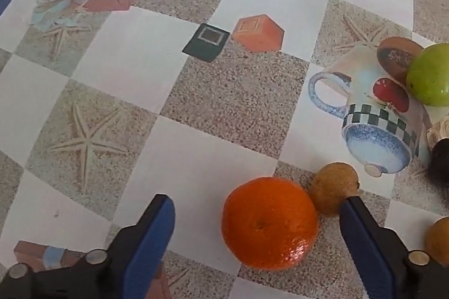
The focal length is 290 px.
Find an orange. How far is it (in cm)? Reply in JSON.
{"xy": [269, 226], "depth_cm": 10.4}
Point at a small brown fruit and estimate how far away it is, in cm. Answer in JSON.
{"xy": [448, 239], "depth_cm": 11.8}
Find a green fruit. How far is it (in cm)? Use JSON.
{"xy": [443, 75], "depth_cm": 13.8}
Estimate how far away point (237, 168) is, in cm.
14.4
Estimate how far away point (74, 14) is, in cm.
16.8
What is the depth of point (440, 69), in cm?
13.9
